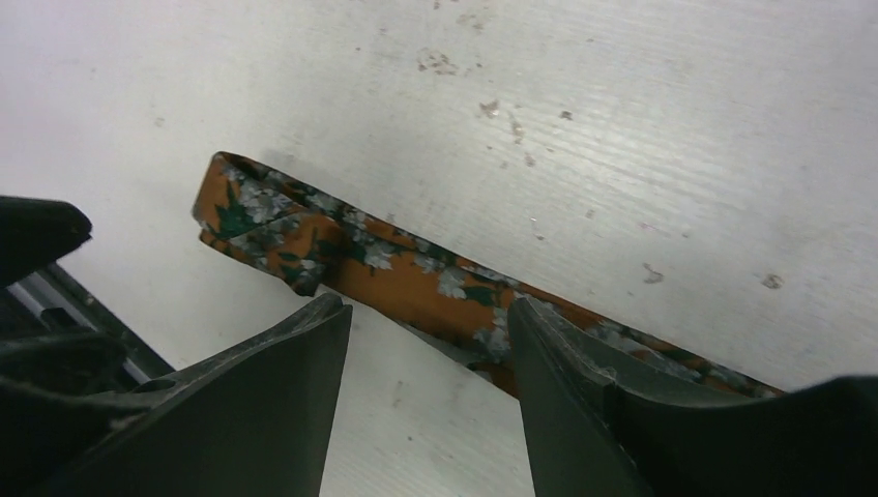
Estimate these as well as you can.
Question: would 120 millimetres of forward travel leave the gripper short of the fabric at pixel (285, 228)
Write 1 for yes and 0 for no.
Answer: 0

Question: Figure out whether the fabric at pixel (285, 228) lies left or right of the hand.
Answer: left

